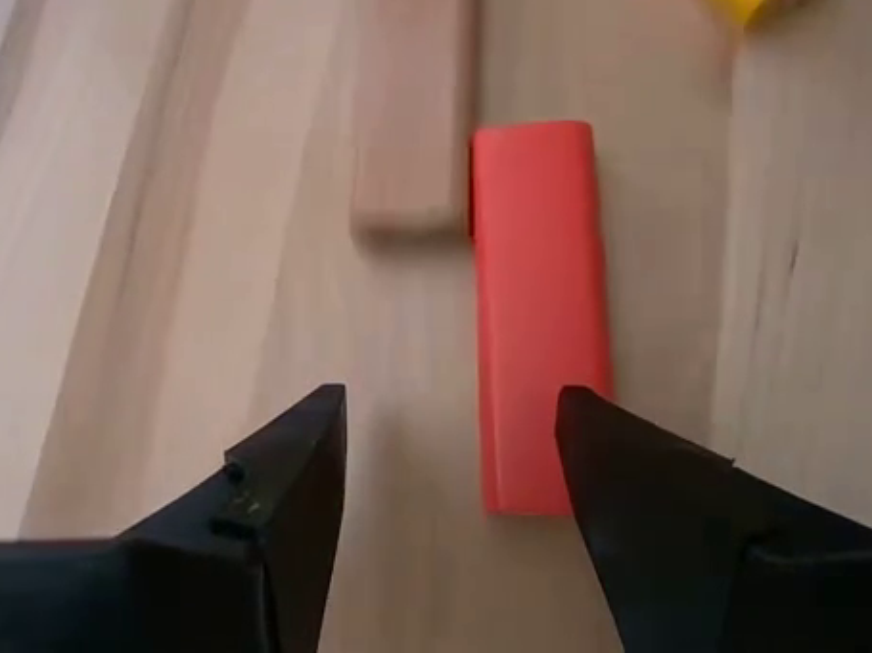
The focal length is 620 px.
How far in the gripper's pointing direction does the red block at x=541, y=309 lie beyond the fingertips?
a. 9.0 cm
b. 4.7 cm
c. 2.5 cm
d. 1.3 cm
d
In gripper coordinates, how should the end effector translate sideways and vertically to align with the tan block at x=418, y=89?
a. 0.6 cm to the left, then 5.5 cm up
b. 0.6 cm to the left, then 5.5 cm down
a
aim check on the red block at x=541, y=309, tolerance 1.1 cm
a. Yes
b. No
b
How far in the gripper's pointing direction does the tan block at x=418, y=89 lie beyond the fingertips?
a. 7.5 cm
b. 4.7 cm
b
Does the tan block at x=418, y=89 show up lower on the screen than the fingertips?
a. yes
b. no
b
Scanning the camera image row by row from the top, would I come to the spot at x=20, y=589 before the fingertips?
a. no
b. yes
a
